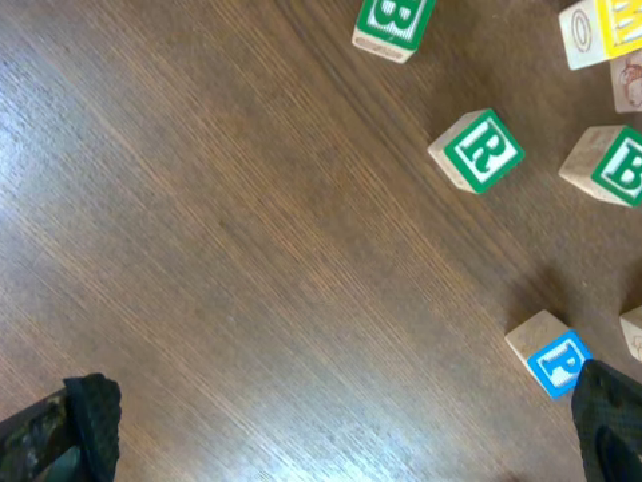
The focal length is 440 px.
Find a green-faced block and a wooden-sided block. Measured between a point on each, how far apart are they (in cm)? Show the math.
Green-faced block: pixel (400, 28), depth ≈ 19.6 cm
Wooden-sided block: pixel (551, 350), depth ≈ 23.2 cm
Gap across the image ≈ 17.8 cm
Depth gap = 23.2 − 19.6 = 3.6 cm
Straight-line distance = √(gap across the image² + depth gap²) = √(17.8² + 3.6²) = 18.2 cm
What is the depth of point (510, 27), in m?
0.225
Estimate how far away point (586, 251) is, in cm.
25.2
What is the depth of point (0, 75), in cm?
22.7
